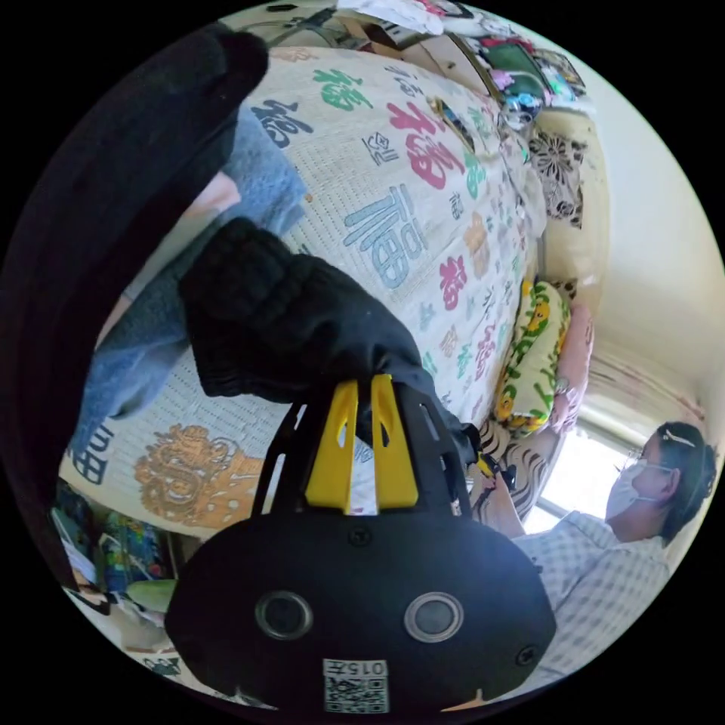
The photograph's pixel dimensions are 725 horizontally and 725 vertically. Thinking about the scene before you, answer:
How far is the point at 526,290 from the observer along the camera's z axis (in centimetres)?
98.8

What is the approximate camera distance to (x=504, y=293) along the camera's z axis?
0.778 meters

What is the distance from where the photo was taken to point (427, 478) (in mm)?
66

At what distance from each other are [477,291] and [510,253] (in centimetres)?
44.7

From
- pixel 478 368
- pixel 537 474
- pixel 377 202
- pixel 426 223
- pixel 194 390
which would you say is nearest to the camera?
pixel 194 390

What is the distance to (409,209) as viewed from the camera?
31.6 cm

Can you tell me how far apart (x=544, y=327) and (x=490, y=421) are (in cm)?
70.9

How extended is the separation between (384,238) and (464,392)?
0.627 meters

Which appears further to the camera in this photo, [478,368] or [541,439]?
[541,439]

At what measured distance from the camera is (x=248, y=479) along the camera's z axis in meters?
0.274

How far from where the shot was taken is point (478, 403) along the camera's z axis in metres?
0.960

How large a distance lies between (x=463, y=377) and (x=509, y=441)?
38.08 inches

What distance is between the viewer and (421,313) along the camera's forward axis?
42.0 centimetres

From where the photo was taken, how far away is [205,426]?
0.701 ft

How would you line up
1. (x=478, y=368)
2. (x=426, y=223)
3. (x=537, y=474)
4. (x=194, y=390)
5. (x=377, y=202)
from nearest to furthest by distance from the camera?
(x=194, y=390) → (x=377, y=202) → (x=426, y=223) → (x=478, y=368) → (x=537, y=474)

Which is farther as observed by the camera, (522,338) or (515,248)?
(522,338)

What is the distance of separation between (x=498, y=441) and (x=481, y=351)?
32.81 inches

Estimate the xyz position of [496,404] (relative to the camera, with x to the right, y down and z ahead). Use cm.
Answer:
(88.2, 22.9, 124.8)

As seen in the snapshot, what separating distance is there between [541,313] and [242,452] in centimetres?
158.0

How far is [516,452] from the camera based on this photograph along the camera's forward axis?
3.732 ft

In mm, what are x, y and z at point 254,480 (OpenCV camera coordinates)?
(-174, 173, 280)

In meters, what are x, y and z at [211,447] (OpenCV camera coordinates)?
(-0.202, 0.102, 0.225)

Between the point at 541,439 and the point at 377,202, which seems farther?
the point at 541,439
